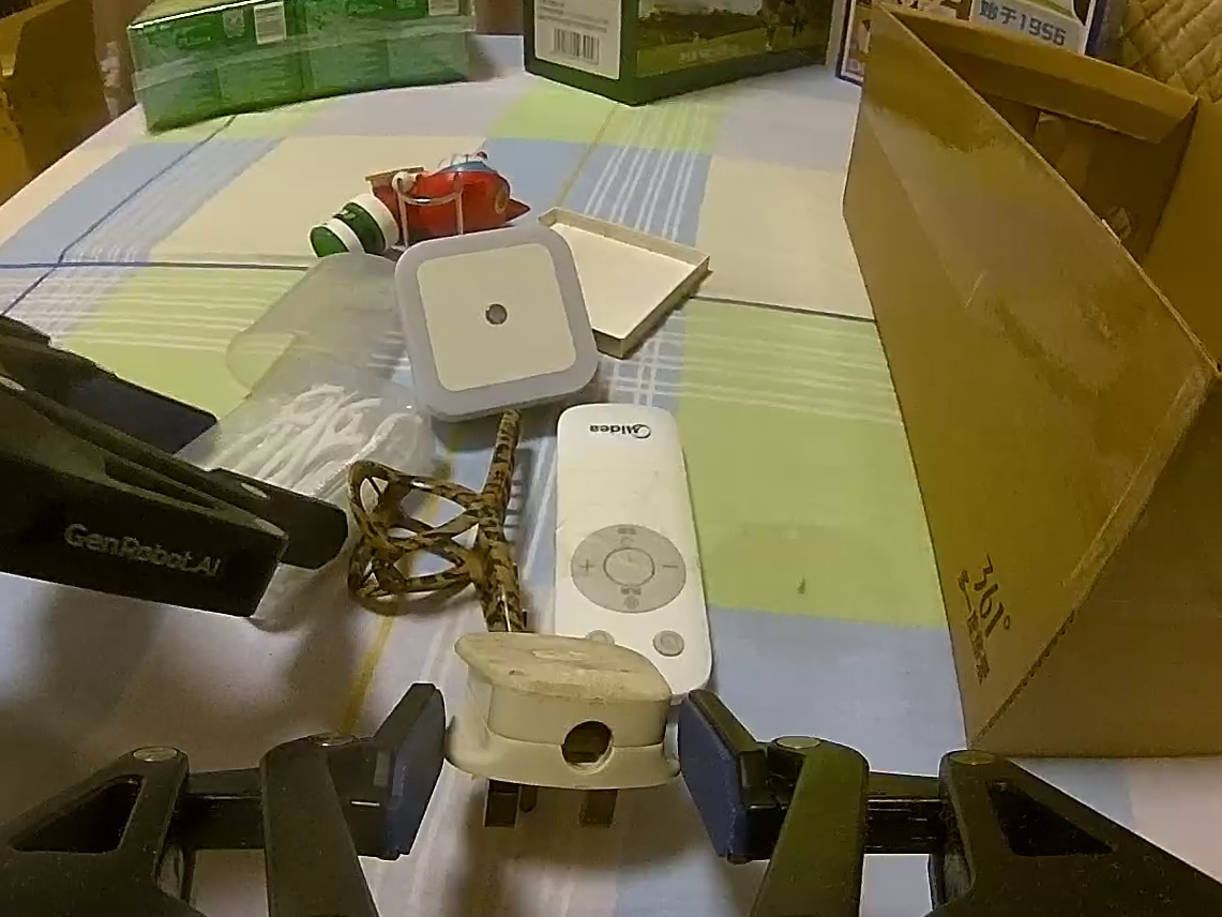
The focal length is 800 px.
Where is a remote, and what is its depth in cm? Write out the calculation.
Pixel: (627, 579)
Edge pixels: (556, 549), (696, 549)
Apparent span = 696 - 556 = 140 px
Real span ≈ 4.0 cm
Depth = focal length · real span / apparent span = 800 · 4.0 / 140 = 22.9 cm
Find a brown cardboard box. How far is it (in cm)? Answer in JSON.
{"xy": [1167, 457], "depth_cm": 11.5}
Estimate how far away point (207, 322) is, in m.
0.34
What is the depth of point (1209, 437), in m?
0.11
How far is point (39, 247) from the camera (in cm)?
40.5
